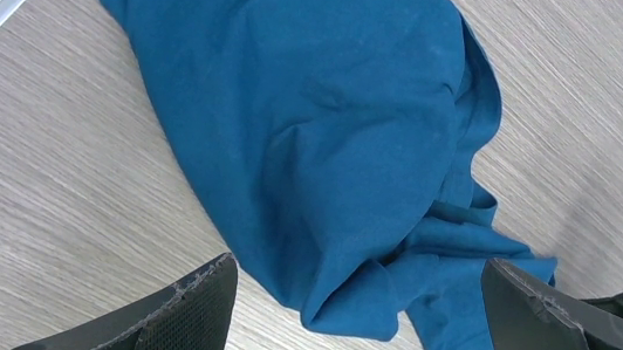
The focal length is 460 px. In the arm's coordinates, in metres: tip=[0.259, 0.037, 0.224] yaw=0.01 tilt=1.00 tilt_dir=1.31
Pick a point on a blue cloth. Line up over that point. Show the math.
Blue cloth: pixel (321, 87)
Going straight down, the gripper lands at: (264, 252)
Gap right in the image ≈ 0.041 m
Gap up in the image ≈ 0.123 m
Image right, in the arm's axes = (cos(yaw), sin(yaw)) = (cos(0.01), sin(0.01)) = (1.000, 0.010)
Image up, in the arm's axes = (-sin(yaw), cos(yaw)) = (-0.010, 1.000)
Move = gap right × image right + gap up × image up = 0.041 × (1.000, 0.010) + 0.123 × (-0.010, 1.000) = (0.040, 0.123) m
Target = tip + move = (0.259, 0.037) + (0.040, 0.123) = (0.299, 0.160) m
Length of the move = √(0.040² + 0.123²) = 0.129 m
Lined up to begin with (within 0.02 m)? 0.129 ≥ 0.02, so no
